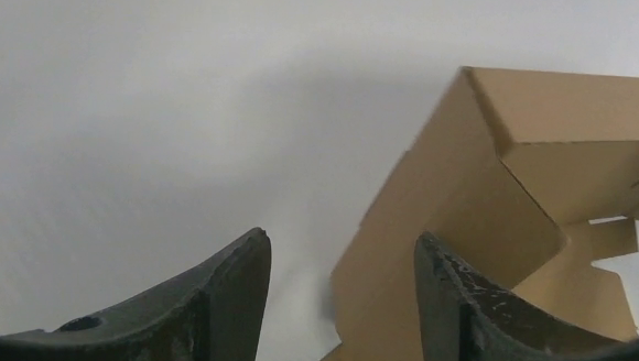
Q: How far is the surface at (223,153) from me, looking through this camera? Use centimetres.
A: Approximately 22.9 centimetres.
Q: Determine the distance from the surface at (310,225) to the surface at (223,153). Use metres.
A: Around 0.054 metres, point to point.
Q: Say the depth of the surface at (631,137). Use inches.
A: Approximately 5.7 inches.
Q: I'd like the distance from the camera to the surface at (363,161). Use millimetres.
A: About 263 millimetres.
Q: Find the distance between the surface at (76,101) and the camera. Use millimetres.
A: Around 207 millimetres.
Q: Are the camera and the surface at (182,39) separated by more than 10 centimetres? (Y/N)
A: Y
